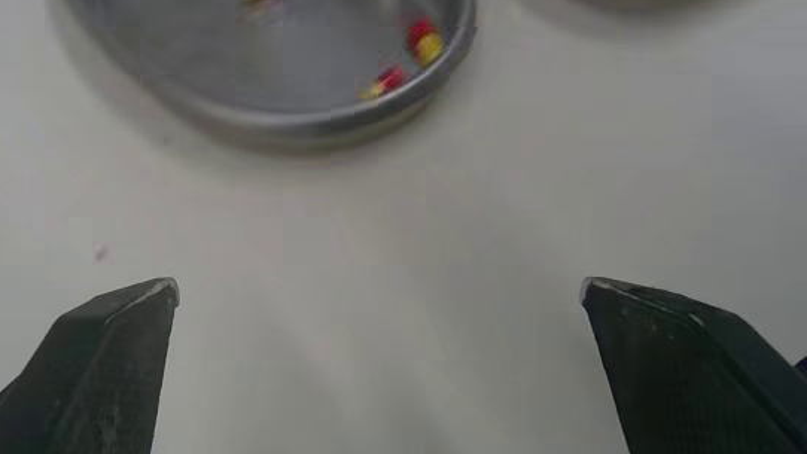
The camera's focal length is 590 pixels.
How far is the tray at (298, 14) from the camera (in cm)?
21.5
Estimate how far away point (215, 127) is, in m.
0.199
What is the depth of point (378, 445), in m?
0.154
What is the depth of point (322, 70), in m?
0.206
